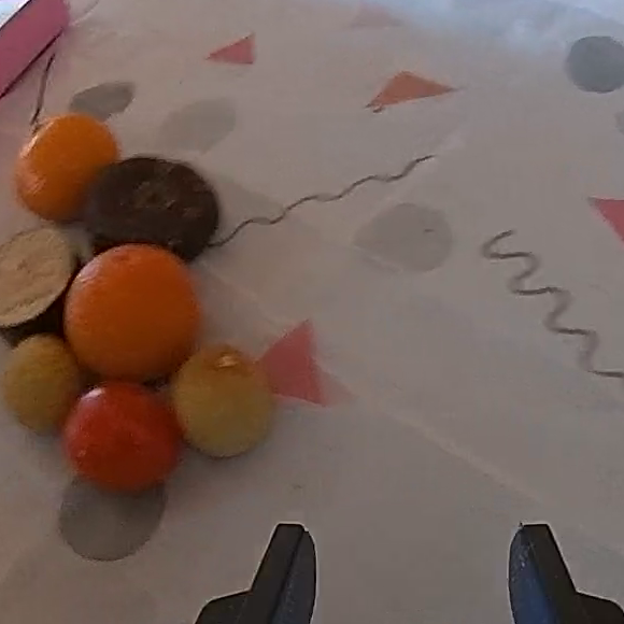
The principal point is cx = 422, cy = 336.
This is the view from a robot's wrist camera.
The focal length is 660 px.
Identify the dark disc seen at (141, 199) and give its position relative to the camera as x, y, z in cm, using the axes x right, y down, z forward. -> (-8.5, -5.3, 19.2)
